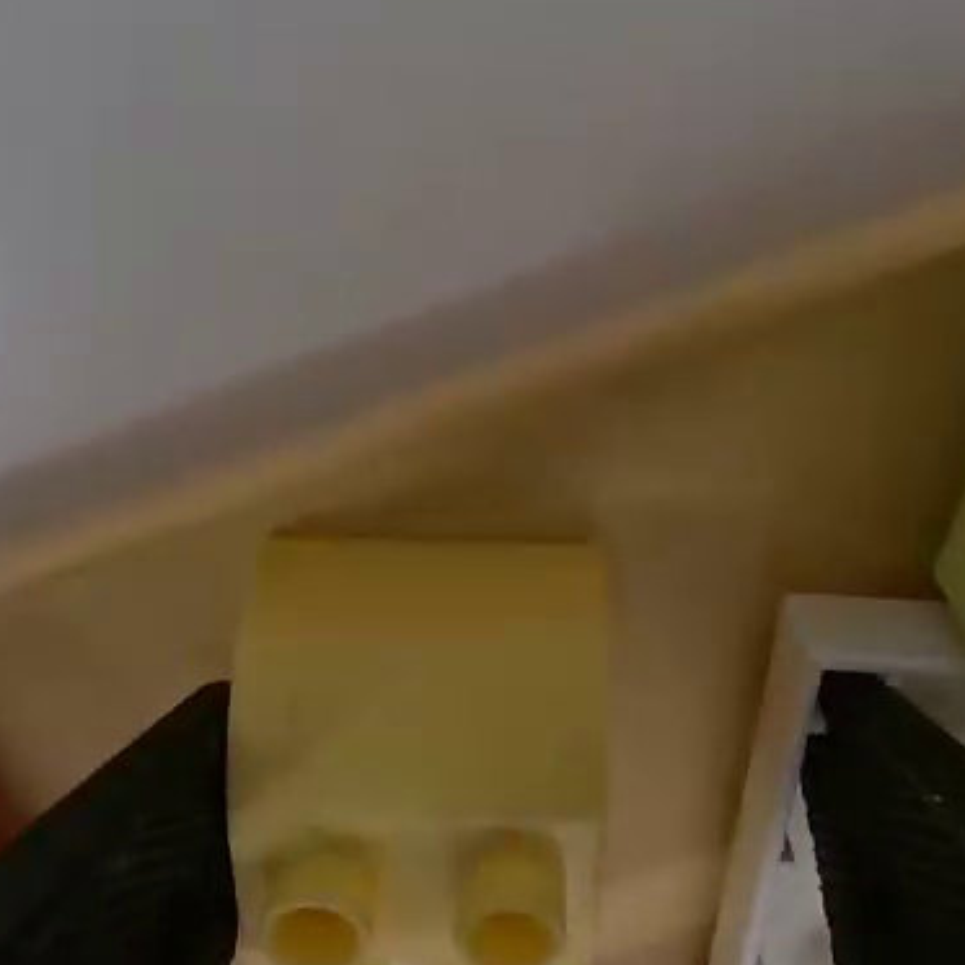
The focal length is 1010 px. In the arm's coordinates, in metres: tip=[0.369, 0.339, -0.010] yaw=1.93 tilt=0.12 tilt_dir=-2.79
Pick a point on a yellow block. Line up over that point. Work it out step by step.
Yellow block: pixel (422, 704)
Going straight down, the gripper lands at: (532, 730)
Offset right in the image ≈ -0.008 m
Offset up in the image ≈ 0.017 m
Image right, in the arm's axes = (cos(yaw), sin(yaw)) = (cos(1.93), sin(1.93)) = (-0.352, 0.936)
Image up, in the arm's axes = (-sin(yaw), cos(yaw)) = (-0.936, -0.352)
Move = offset right × image right + offset up × image up = -0.008 × (-0.352, 0.936) + 0.017 × (-0.936, -0.352) = (-0.013, -0.013) m
Goal = tip + move = (0.369, 0.339) + (-0.013, -0.013) = (0.356, 0.326) m
Length of the move = √((-0.013)² + (-0.013)²) = 0.018 m
Already lined up (within 0.02 m)? 0.018 < 0.02, so yes
